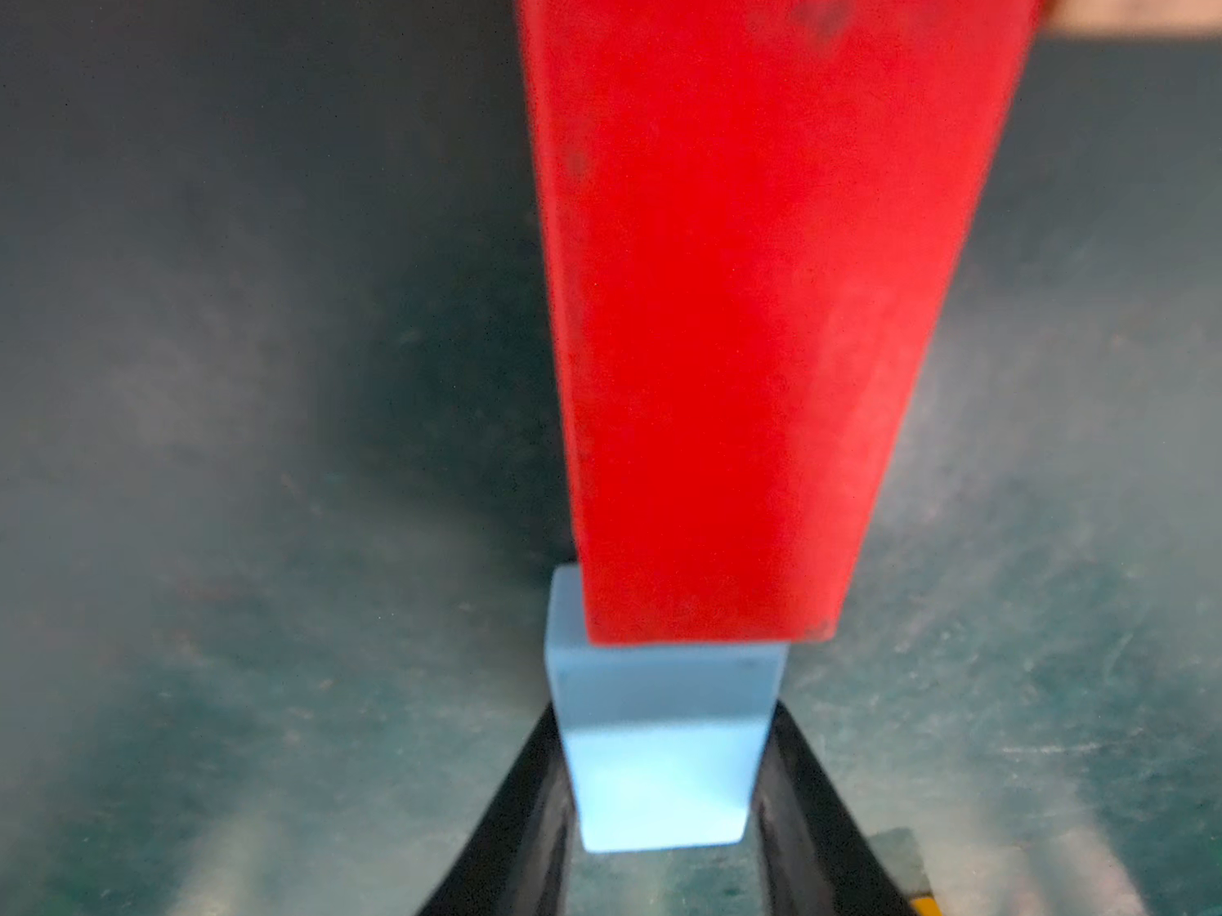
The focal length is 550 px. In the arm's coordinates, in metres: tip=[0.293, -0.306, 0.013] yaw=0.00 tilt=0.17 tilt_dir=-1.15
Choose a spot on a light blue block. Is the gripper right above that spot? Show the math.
Light blue block: pixel (658, 763)
Where the gripper would land: (668, 737)
Offset right in the image ≈ -0.002 m
Offset up in the image ≈ 0.012 m, after correcting for the viewing angle (in raw pixels, the point is below the landing spot)
Image right, in the arm's axes = (cos(yaw), sin(yaw)) = (cos(0.00), sin(0.00)) = (1.000, 0.000)
Image up, in the arm's axes = (-sin(yaw), cos(yaw)) = (0.000, 1.000)
Move = offset right × image right + offset up × image up = -0.002 × (1.000, 0.000) + 0.012 × (0.000, 1.000) = (-0.002, 0.012) m
New position = tip + move = (0.293, -0.306) + (-0.002, 0.012) = (0.291, -0.294) m
Length of the move = √((-0.002)² + 0.012²) = 0.012 m
Lined up (within 0.02 m)? 0.012 < 0.02, so yes
